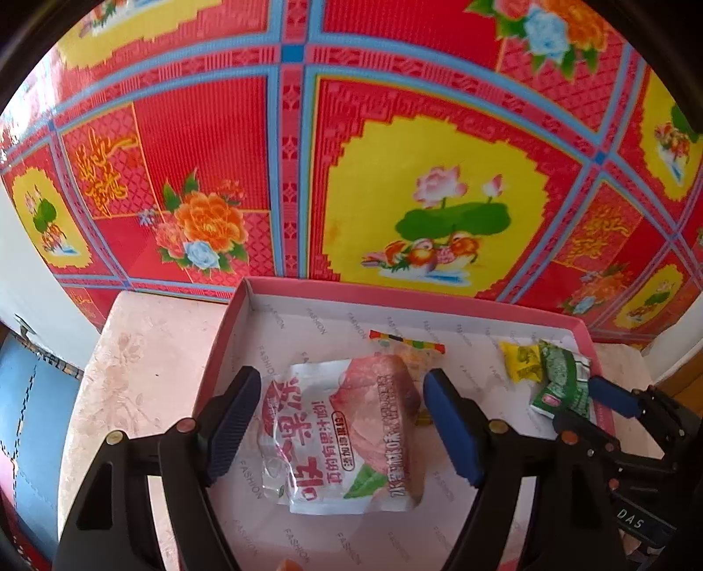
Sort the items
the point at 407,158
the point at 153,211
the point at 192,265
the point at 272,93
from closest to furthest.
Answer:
1. the point at 272,93
2. the point at 407,158
3. the point at 153,211
4. the point at 192,265

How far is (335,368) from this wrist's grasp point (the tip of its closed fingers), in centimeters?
2.0

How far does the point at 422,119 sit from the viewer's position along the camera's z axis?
3.21 inches

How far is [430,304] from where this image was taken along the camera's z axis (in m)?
0.167

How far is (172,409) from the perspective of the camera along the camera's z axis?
0.420ft

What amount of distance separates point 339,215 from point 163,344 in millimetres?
142

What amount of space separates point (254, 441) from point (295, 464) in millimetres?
38

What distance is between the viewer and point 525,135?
7.7cm

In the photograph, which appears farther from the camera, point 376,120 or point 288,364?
point 288,364

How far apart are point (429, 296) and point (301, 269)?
0.263ft

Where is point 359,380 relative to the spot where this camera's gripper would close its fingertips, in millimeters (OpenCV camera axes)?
(8, -1, -23)

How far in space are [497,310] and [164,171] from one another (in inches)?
8.63

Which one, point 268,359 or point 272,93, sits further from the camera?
point 268,359

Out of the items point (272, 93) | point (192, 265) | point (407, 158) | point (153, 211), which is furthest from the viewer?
point (192, 265)

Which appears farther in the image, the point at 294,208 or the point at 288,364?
the point at 288,364

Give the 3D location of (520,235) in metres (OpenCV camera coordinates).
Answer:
(0.098, -0.035, 0.119)

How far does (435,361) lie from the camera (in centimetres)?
16.5

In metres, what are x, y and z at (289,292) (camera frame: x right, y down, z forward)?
(-0.031, -0.004, 0.161)

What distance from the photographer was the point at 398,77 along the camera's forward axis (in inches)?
2.72

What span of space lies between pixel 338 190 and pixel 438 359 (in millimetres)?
122

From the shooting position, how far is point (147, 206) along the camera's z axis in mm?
113

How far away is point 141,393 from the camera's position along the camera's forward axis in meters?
0.128

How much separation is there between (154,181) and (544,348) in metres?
0.277

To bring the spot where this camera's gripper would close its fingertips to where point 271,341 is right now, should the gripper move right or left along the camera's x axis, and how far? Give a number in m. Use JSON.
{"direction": "left", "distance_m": 0.043}

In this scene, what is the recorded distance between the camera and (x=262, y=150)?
3.76 inches

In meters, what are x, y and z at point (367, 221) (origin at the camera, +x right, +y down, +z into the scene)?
(0.013, -0.037, 0.124)

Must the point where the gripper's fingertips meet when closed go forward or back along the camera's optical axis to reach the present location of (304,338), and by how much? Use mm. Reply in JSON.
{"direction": "forward", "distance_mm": 35}
